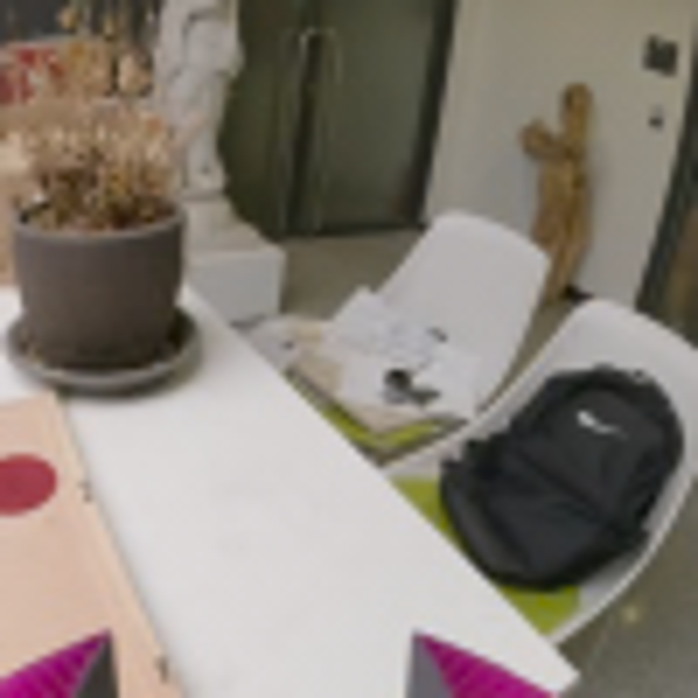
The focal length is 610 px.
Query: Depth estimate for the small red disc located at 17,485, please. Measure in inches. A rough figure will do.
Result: ~21 inches
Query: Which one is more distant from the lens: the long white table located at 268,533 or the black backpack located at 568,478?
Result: the black backpack
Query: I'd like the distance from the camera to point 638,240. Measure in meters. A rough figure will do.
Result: ~3.38 meters
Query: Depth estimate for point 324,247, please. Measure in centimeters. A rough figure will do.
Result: ~388 centimeters
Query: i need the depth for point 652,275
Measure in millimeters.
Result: ~3323 millimeters
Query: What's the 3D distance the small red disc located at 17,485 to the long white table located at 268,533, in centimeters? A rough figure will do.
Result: ~26 centimeters
